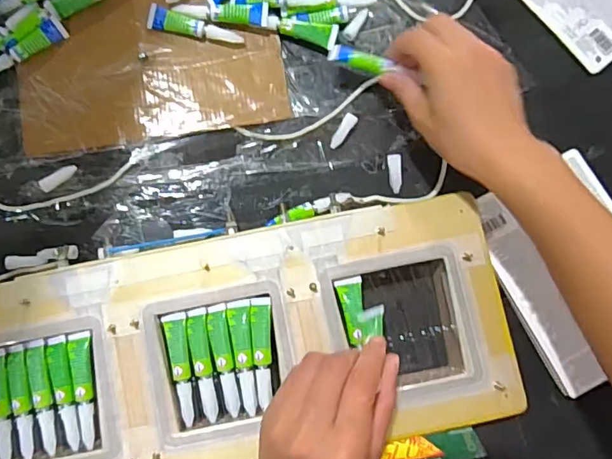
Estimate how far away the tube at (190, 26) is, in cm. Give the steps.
Edges: (147, 16), (243, 37)
Physical span ≈ 8.4 cm
Apparent span = √((243 − 147)² + (37 − 16)²) = 98 px
Focal length ≈ 500 px
Depth = focal length × physical span / apparent span = 500 × 8.4 / 98 = 42.9 cm
